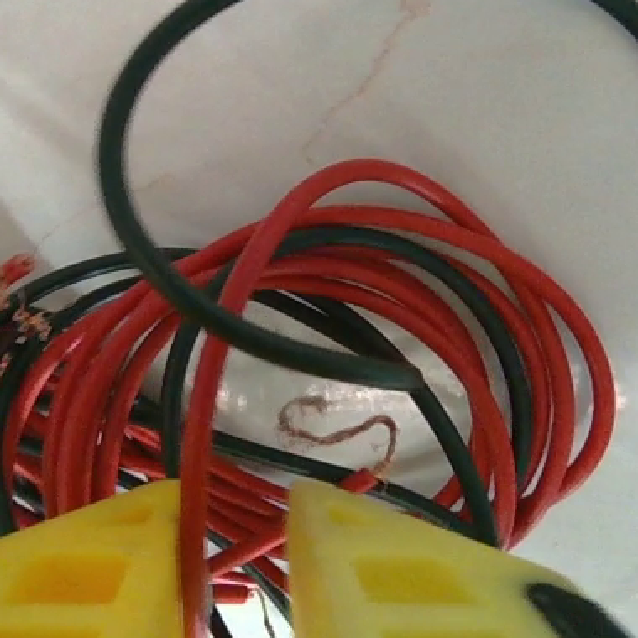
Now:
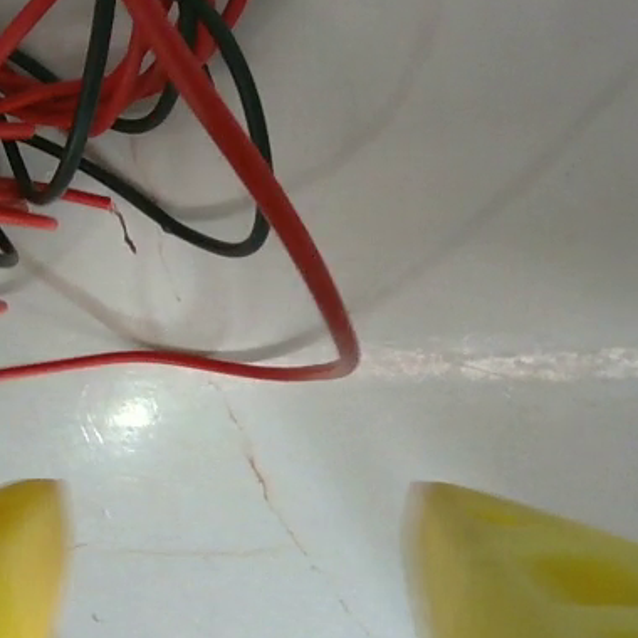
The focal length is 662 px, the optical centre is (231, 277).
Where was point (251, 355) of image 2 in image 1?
hidden
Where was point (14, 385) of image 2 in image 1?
hidden
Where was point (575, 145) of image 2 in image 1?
out of view
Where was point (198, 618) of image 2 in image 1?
out of view
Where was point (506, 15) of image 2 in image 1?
out of view
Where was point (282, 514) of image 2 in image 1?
out of view
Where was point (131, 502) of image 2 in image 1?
out of view
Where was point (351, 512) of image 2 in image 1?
out of view
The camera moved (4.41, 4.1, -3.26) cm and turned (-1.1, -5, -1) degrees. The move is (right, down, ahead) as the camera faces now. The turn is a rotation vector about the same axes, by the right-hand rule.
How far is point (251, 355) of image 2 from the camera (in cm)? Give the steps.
In image 1: hidden, so can't triangulate
Depth ≈ 16.3 cm
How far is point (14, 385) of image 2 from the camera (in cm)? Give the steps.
In image 1: hidden, so can't triangulate
Depth ≈ 20.3 cm
